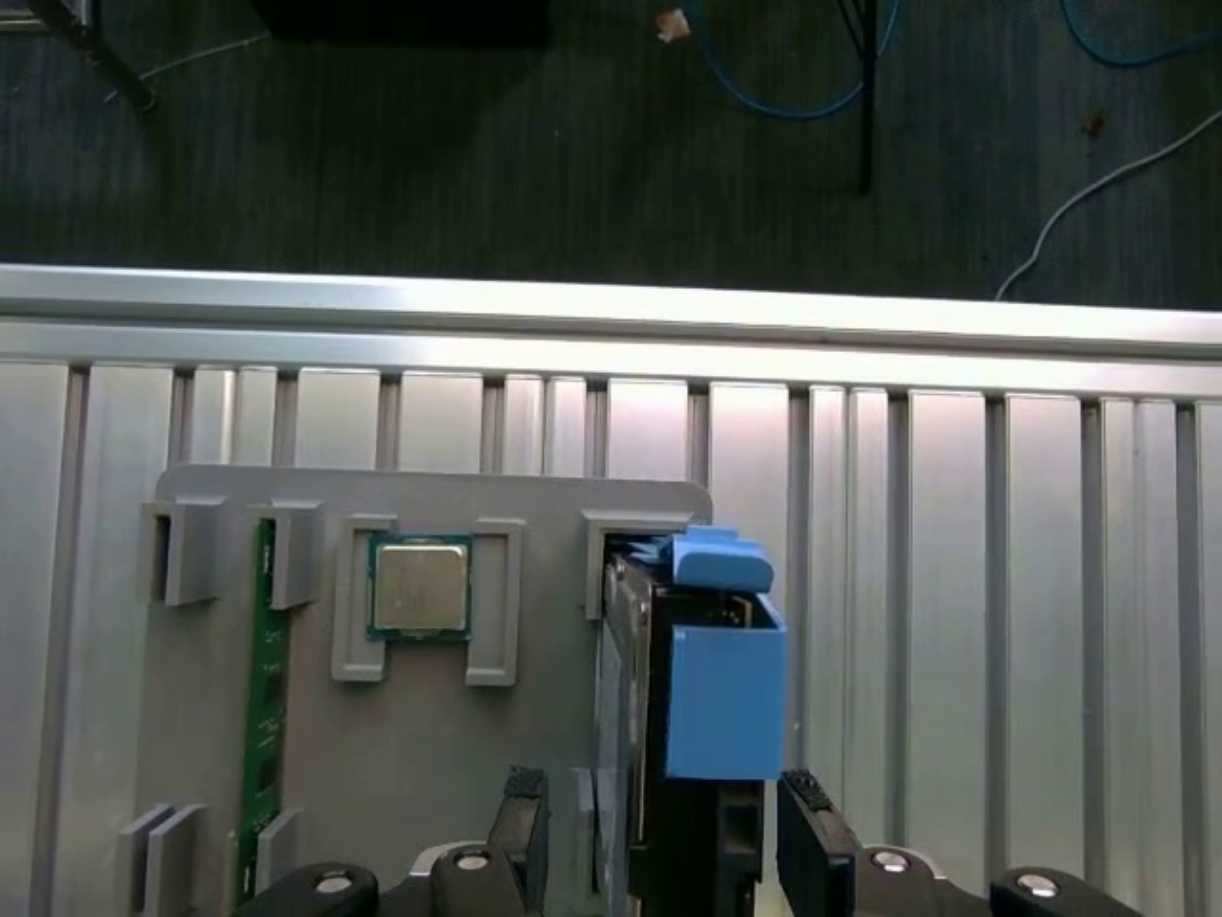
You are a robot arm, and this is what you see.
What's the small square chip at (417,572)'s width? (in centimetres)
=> 3.4 centimetres
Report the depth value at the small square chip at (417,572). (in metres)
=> 0.265 metres
